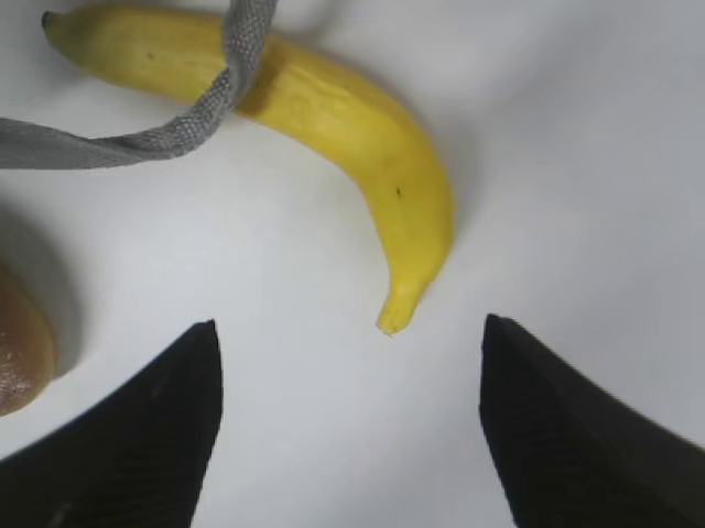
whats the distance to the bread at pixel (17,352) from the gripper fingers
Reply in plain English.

Approximately 17.8 cm.

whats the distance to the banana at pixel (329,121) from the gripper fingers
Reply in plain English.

Approximately 12.3 cm.

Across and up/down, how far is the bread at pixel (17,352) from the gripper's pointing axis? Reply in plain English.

It's 13.8 cm left and 6.3 cm down.

